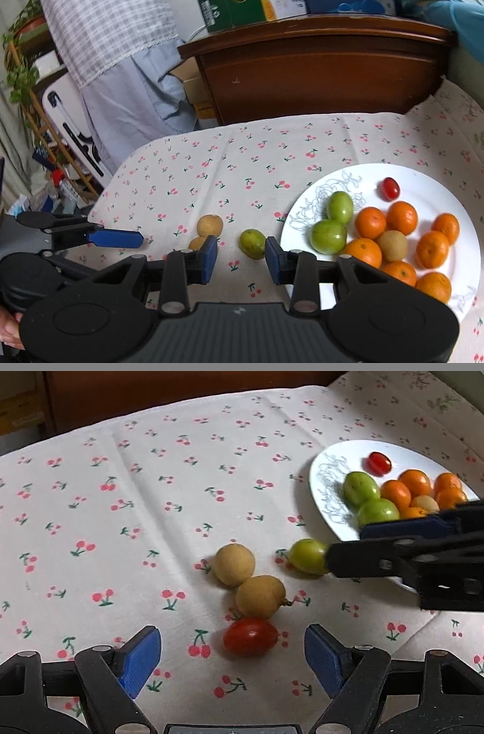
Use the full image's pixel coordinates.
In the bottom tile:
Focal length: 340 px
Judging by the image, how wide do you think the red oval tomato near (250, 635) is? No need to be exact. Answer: 3 centimeters
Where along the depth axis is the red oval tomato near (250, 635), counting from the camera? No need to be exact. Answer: 18 centimeters
